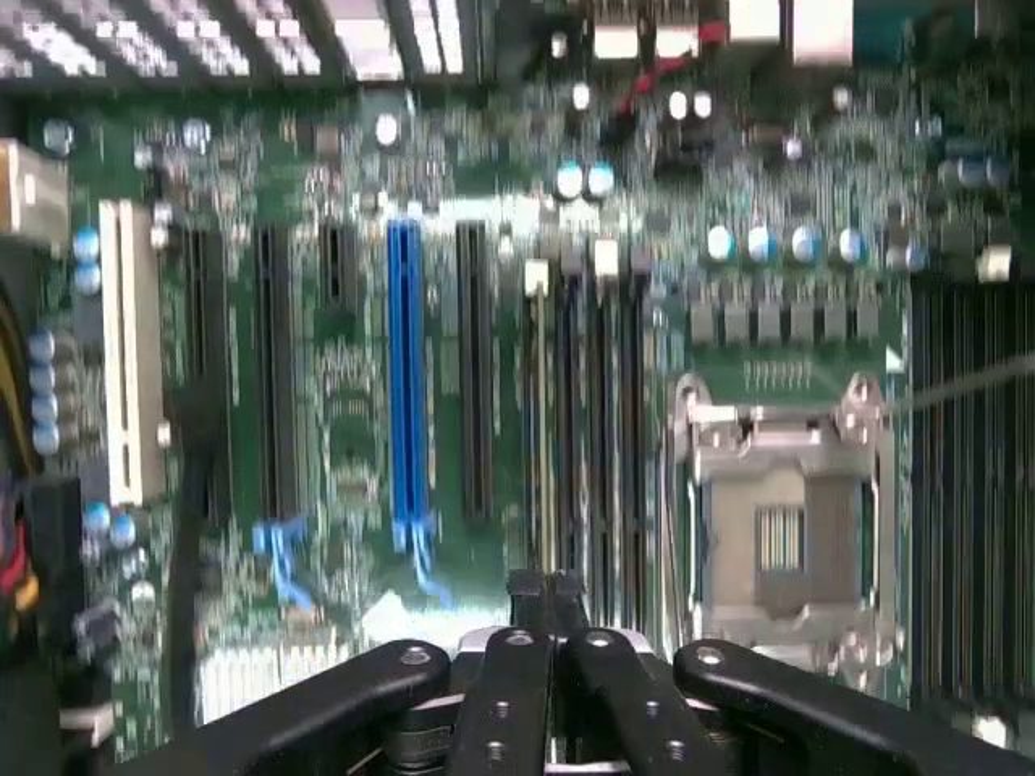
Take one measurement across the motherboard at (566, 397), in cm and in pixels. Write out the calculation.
True size: about 28.5 cm
Edges: (34, 433), (950, 372)
Size in pixels = sqrt((950 - 34)^2 + (433 - 372)^2) = 918 px
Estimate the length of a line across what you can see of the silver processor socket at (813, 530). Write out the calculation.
True size: about 6.8 cm
Edges: (690, 535), (896, 527)
Size in pixels = sqrt((896 - 690)^2 + (535 - 527)^2) = 206 px
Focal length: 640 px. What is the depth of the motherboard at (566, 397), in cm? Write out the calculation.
Depth = focal length * true size / size in pixels = 640 * 28.5 / 918 = 19.9 cm
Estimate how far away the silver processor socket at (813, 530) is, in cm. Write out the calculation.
Depth = focal length * true size / size in pixels = 640 * 6.8 / 206 = 21.1 cm
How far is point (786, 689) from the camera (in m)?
0.091
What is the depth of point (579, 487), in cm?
20.0
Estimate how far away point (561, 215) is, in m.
0.199
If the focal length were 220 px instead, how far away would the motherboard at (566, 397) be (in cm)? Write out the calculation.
Depth = focal length * true size / size in pixels = 220 * 28.5 / 918 = 6.8 cm
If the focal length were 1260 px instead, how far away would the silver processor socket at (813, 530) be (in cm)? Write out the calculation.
Depth = focal length * true size / size in pixels = 1260 * 6.8 / 206 = 41.6 cm
